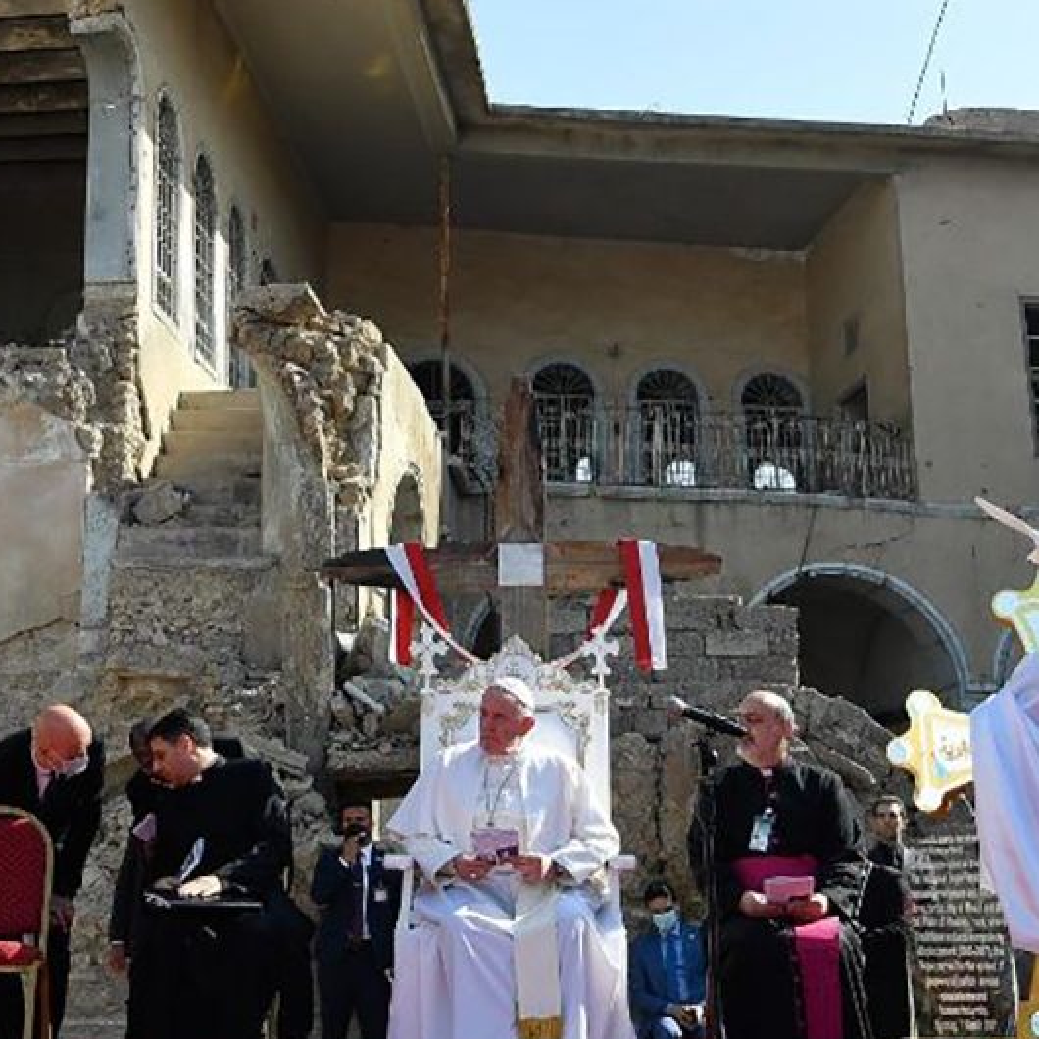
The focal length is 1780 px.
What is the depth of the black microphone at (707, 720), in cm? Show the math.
Edges: (670, 704), (745, 733)
Real size across the view ≈ 30.6 cm
Apparent size = √((745 − 670)² + (733 − 704)²) = 80 px
Distance from the camera = focal length × real size / apparent size = 1780 × 30.6 / 80 = 680.9 cm
